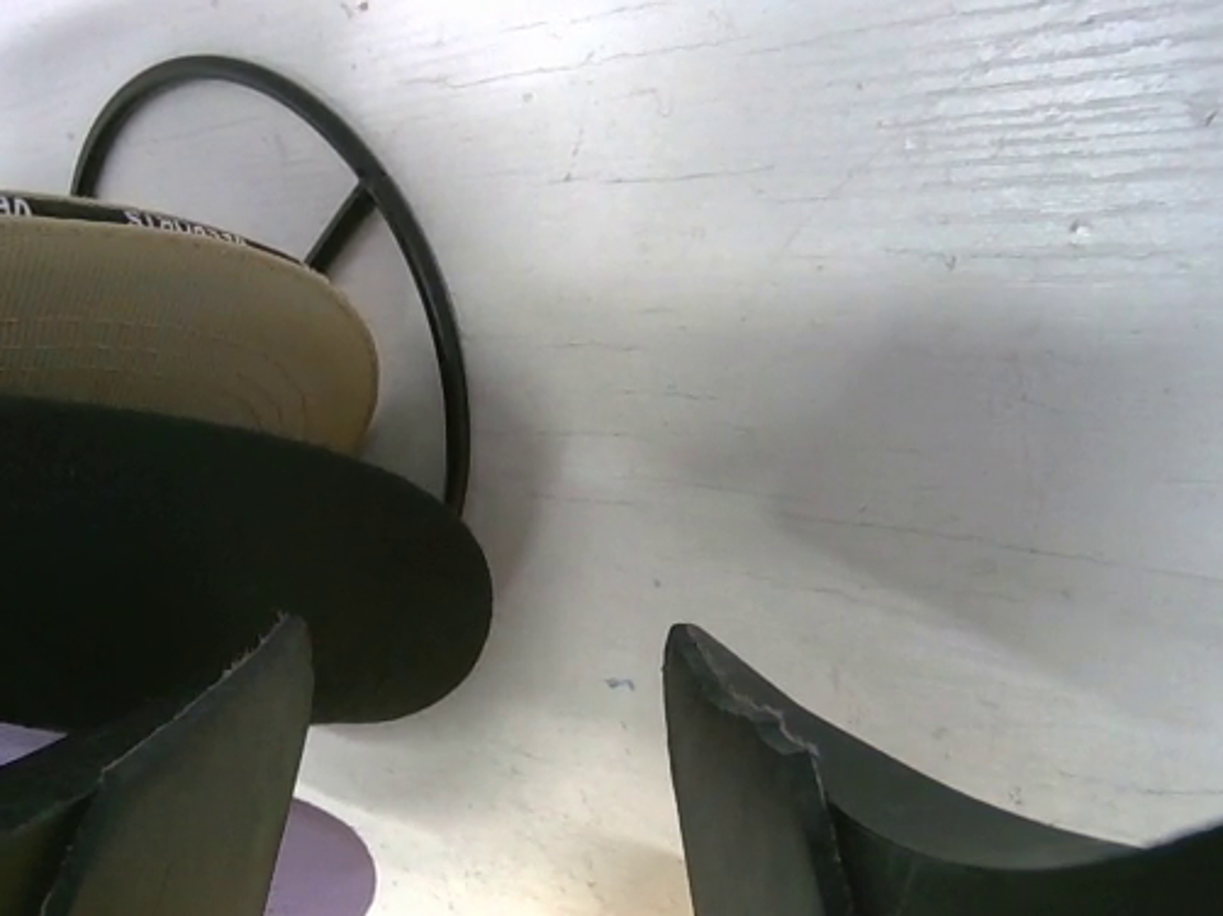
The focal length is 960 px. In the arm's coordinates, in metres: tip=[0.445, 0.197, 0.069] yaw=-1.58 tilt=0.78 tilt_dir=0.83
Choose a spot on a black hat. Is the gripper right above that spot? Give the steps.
Black hat: pixel (113, 554)
Going straight down, the gripper lands at: (647, 545)
Gap right in the picture ≈ -0.038 m
Gap up in the picture ≈ 0.019 m
Picture right, in the arm's axes = (cos(yaw), sin(yaw)) = (cos(-1.58), sin(-1.58)) = (-0.009, -1.000)
Picture up, in the arm's axes = (-sin(yaw), cos(yaw)) = (1.000, -0.009)
Move = gap right × picture right + gap up × picture up = -0.038 × (-0.009, -1.000) + 0.019 × (1.000, -0.009) = (0.019, 0.038) m
Goal = tip + move = (0.445, 0.197) + (0.019, 0.038) = (0.464, 0.235) m
Length of the move = √(0.019² + 0.038²) = 0.042 m
Lined up (within 0.02 m)? 0.042 ≥ 0.02, so no
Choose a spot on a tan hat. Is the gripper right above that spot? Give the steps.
Tan hat: pixel (64, 308)
Going straight down, the gripper lands at: (647, 545)
Gap right in the picture ≈ -0.045 m
Gap up in the picture ≈ 0.052 m
Picture right, in the arm's axes = (cos(yaw), sin(yaw)) = (cos(-1.58), sin(-1.58)) = (-0.009, -1.000)
Picture up, in the arm's axes = (-sin(yaw), cos(yaw)) = (1.000, -0.009)
Move = gap right × picture right + gap up × picture up = -0.045 × (-0.009, -1.000) + 0.052 × (1.000, -0.009) = (0.052, 0.045) m
Goal = tip + move = (0.445, 0.197) + (0.052, 0.045) = (0.497, 0.242) m
Length of the move = √(0.052² + 0.045²) = 0.069 m
Lined up (within 0.02 m)? 0.069 ≥ 0.02, so no
